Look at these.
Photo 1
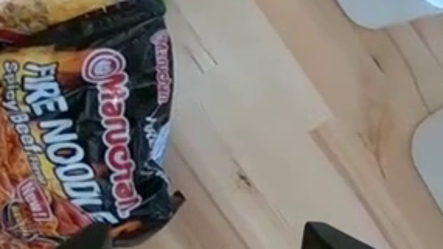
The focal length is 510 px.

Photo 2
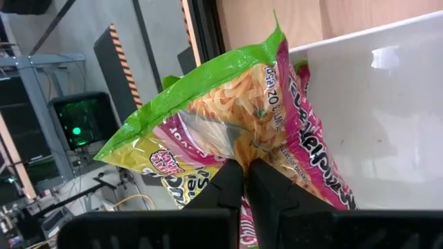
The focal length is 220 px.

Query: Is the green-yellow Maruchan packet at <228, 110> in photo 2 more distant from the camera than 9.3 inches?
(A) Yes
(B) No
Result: B
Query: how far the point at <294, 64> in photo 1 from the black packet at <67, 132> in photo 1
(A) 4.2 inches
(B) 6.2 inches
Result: B
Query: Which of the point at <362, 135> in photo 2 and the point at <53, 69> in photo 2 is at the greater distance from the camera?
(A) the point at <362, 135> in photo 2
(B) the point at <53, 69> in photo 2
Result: B
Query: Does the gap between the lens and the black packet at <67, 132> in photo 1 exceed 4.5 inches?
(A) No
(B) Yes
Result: B
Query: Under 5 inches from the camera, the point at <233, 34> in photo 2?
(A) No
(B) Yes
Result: A
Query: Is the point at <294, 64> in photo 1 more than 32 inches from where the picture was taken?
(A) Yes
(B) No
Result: B
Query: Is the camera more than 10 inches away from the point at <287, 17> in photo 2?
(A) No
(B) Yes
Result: A
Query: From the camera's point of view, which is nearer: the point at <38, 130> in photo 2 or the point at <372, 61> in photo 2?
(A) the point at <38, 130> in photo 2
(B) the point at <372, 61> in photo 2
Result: B
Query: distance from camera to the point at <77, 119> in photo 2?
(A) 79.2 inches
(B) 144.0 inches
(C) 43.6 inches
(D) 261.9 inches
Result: A
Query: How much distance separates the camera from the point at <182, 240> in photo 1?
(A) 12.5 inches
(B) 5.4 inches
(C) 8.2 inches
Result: A
